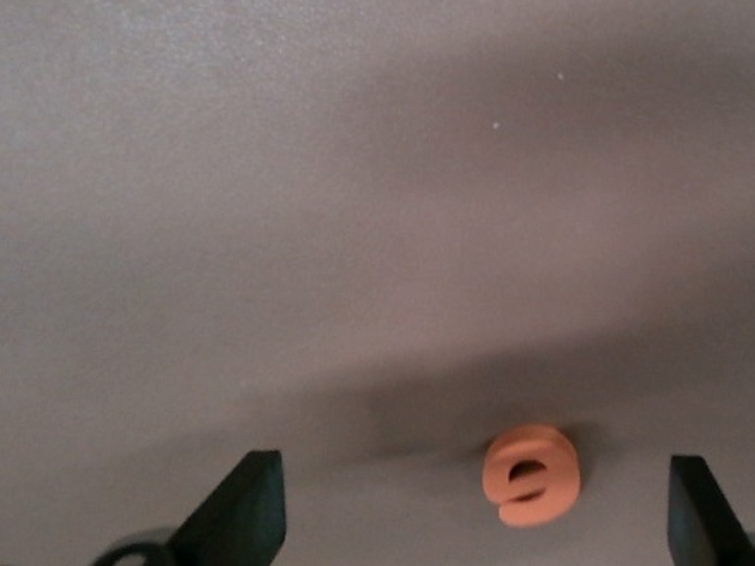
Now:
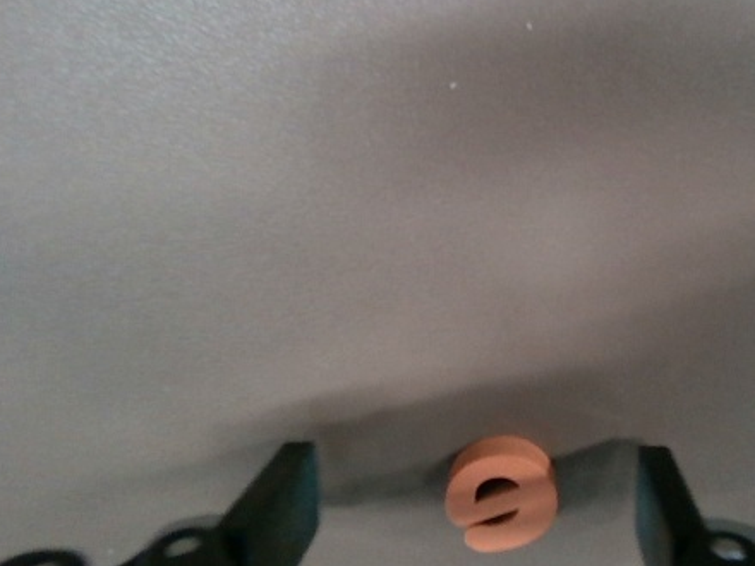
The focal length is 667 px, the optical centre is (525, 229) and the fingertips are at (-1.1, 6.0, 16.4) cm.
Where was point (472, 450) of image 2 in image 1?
[505, 436]
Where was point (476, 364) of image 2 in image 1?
[495, 349]
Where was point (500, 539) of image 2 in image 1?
[531, 514]
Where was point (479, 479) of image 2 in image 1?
[512, 462]
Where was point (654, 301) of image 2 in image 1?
[663, 296]
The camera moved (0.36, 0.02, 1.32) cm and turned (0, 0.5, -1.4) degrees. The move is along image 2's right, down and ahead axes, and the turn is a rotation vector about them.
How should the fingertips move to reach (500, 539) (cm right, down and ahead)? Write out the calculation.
Match in image 1: (531, 514)
Lens distortion: small
Without the rotation = (531, 514) rotated by (0, -0.5, 1.4) degrees = (518, 514)
Disparity in y = 514 - 539 = -25 px
Pixels from centre = 514 - 229 = 285 px
Depth = (focal length * move down - pixels from centre * move ahead) / disparity = (667 * 0.02 - 285 * 1.32) / (-25) = (13.34 - 376.2) / (-25) = -362.86 / (-25) = 14.5 cm
Right of the camera = (x - centre x) * depth / focal length = (500 - 525) * 14.5 / 667 = -0.5 cm
Down from the camera = (y - centre y) * depth / focal length = (539 - 229) * 14.5 / 667 = 6.7 cm
From the fingertips = (right, down, depth) - fingertips = (-0.5, 6.7, 14.5) - (-1.1, 6.0, 16.4) = (0.6, 0.7, -1.9) cm
Would the fingertips close on that exact spot? yes
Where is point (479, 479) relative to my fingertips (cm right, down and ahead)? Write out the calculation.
Match in image 1: (512, 462)
Lens distortion: small, but there's too little parallax to triangulate reliably
Depth by eye ~ 14.9 cm
Right of the camera = (x - centre x) * depth / focal length = (479 - 525) * 14.9 / 667 = -1.0 cm
Down from the camera = (y - centre y) * depth / focal length = (479 - 229) * 14.9 / 667 = 5.6 cm
From the fingertips = (right, down, depth) - fingertips = (-1.0, 5.6, 14.9) - (-1.1, 6.0, 16.4) = (0.1, -0.4, -1.5) cm
Would the fingertips close on that exact spot? yes
